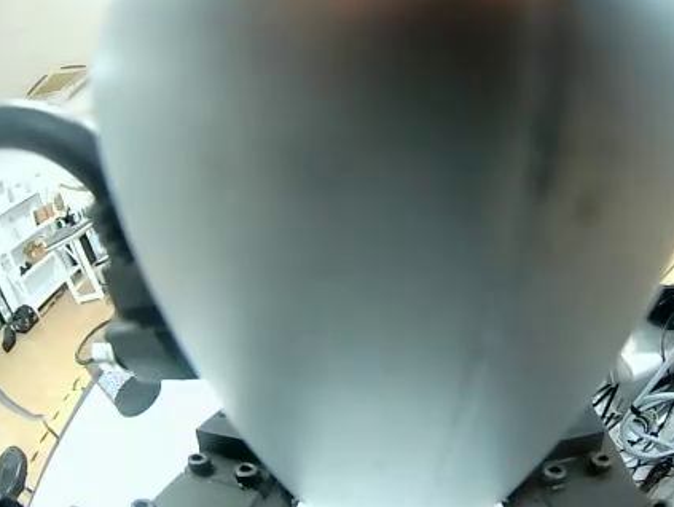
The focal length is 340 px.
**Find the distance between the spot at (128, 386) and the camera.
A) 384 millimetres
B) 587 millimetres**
A)

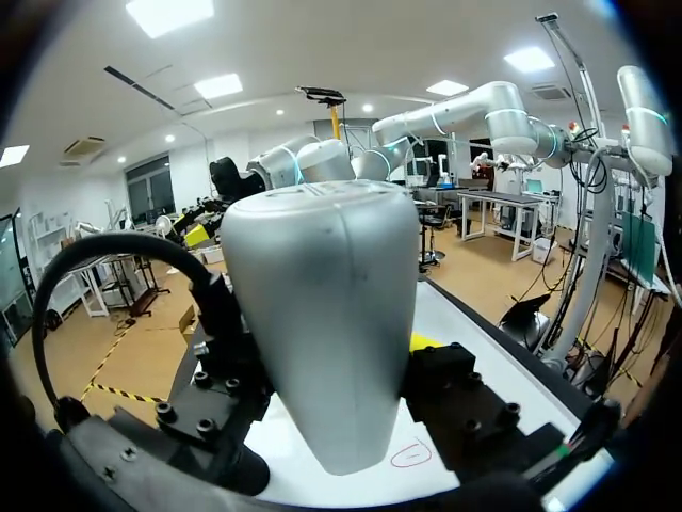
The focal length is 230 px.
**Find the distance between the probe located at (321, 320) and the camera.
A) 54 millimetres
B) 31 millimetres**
A)

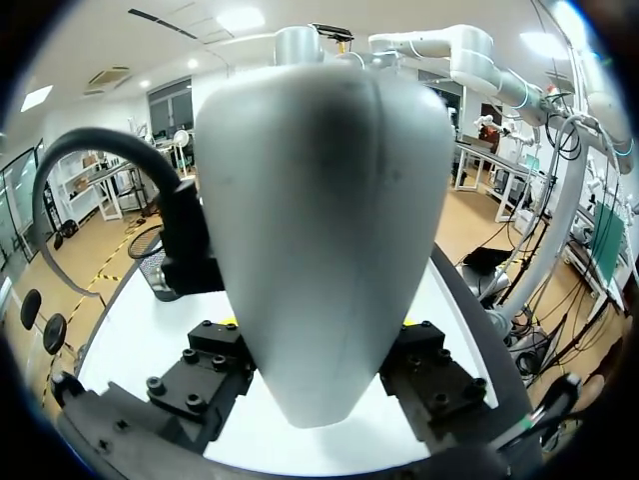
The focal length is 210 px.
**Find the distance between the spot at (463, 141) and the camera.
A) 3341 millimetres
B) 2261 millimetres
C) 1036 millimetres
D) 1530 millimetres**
A)

